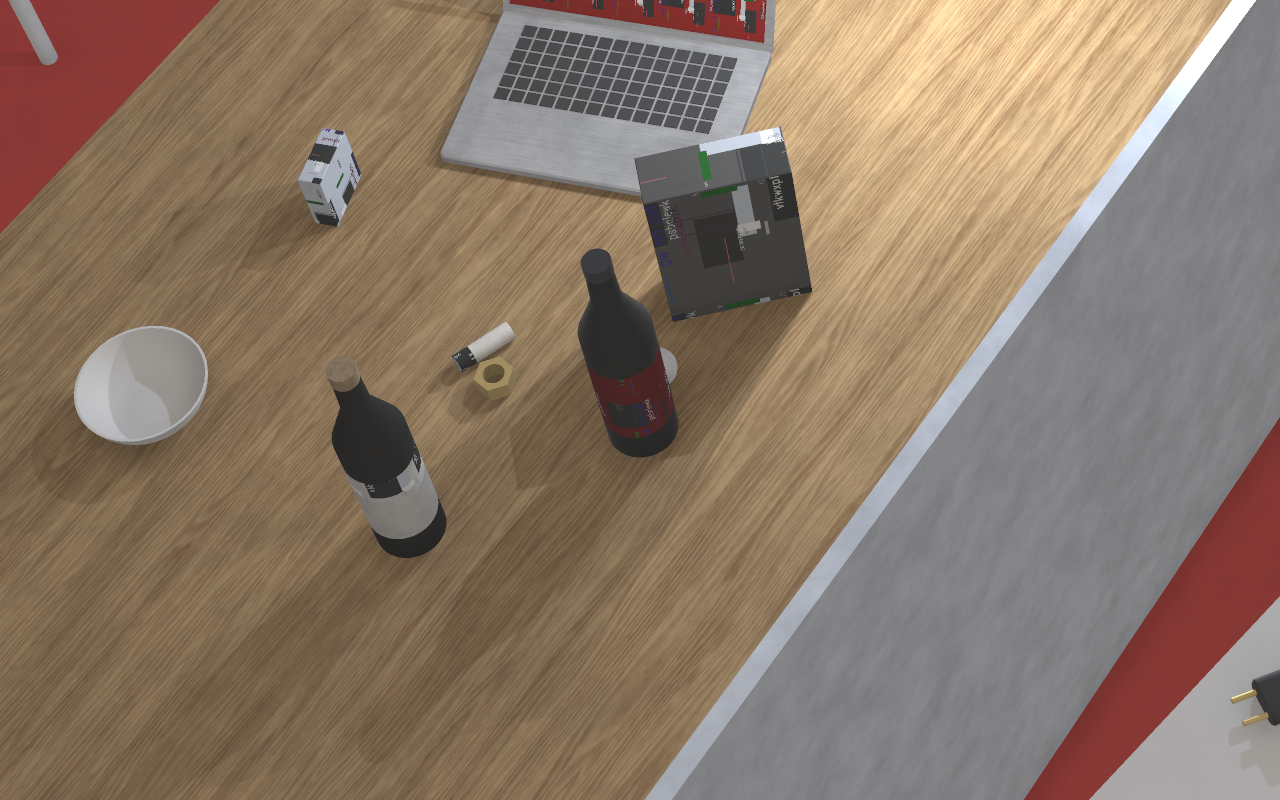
Question: The battery located at column 483, row 347 — depth in metres? Roughly is fine.
Answer: 2.9 m

Question: Estimate depth: the bottle located at column 625, row 363. Give it in metres. Roughly is fine.
Answer: 2.7 m

Question: How far away from the viewer does the box located at column 724, row 223 sit in metres? Roughly is fine.
Answer: 2.8 m

Question: Estimate the distance from the camera to the spot at pixel column 527, row 165. Give it in metres. Roughly is fine.
Answer: 3.0 m

Question: The spot at pixel column 277, row 647 — depth in metres? Roughly is fine.
Answer: 2.8 m

Question: Tell me: the spot at pixel column 1277, row 584 or the spot at pixel column 961, row 477, which is nearer the camera?
Answer: the spot at pixel column 961, row 477

